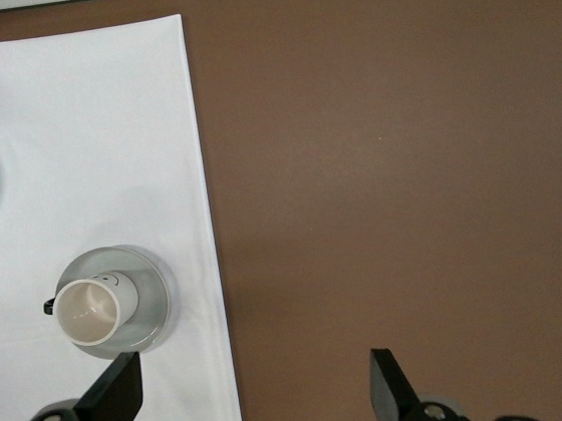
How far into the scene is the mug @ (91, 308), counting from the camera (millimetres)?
about 616 millimeters
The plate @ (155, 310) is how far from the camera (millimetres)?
about 623 millimeters
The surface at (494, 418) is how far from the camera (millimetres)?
about 628 millimeters
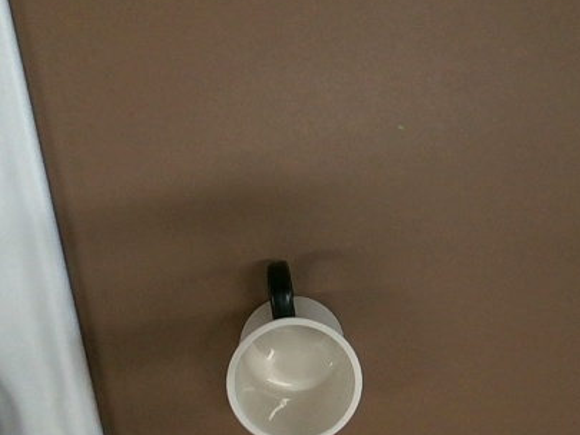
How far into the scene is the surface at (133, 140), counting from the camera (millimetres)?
about 443 millimeters
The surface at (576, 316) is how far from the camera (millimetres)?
about 460 millimeters
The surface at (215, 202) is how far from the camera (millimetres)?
about 449 millimeters
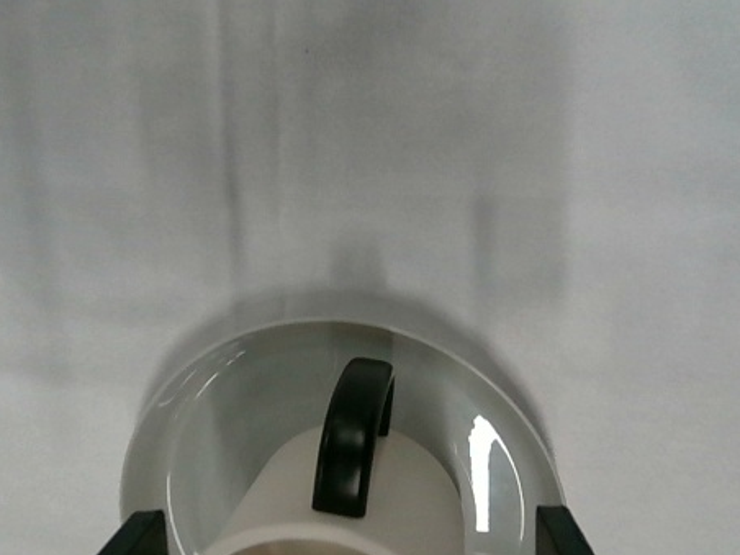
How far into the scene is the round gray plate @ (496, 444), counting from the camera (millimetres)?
about 248 millimeters
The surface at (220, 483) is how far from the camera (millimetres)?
about 271 millimeters
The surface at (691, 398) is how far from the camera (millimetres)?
about 236 millimeters
